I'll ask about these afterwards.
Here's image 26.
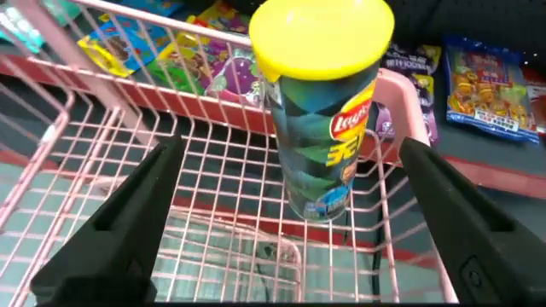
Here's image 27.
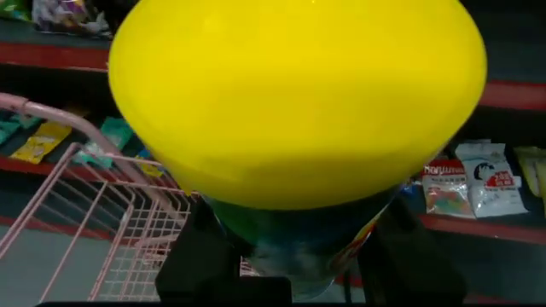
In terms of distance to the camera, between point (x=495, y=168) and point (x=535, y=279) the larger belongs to point (x=535, y=279).
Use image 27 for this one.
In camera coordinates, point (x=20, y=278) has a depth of 113.7 centimetres.
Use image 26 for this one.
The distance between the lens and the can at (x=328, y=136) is 16.2 centimetres.
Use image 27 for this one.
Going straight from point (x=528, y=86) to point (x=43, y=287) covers 162.3 centimetres.
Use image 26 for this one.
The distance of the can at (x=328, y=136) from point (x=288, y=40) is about 5.9 centimetres.
